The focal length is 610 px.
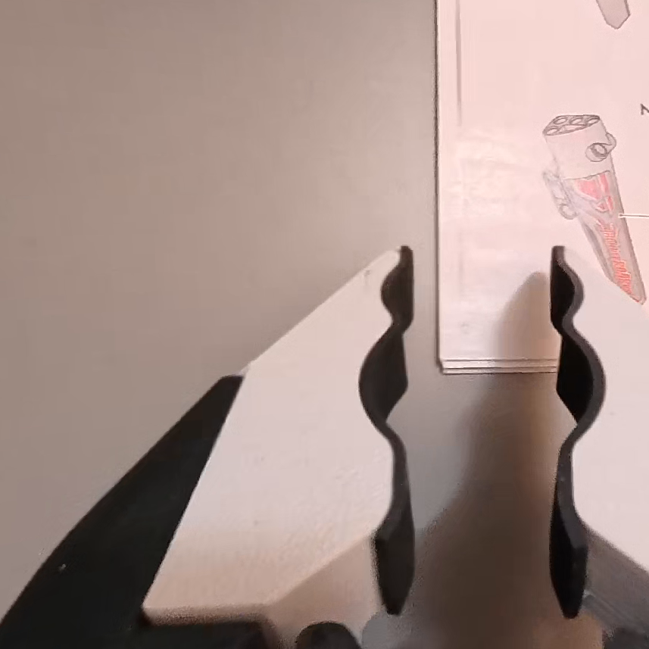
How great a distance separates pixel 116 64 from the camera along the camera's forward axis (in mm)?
172

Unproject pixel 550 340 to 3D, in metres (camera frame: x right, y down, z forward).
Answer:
(0.061, 0.004, 0.153)

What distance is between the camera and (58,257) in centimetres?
16.8

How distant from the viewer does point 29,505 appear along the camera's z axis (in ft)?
0.529

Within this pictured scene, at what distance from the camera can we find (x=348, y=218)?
16.2cm

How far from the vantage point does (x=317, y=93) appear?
167 millimetres

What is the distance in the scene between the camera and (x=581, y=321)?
0.097 m

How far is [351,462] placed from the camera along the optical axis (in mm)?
81

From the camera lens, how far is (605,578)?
0.064 meters

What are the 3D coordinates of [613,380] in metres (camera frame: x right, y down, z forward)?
(0.044, 0.009, 0.084)

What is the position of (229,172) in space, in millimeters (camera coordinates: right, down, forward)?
(-21, -39, 167)

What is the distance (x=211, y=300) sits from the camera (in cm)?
16.3
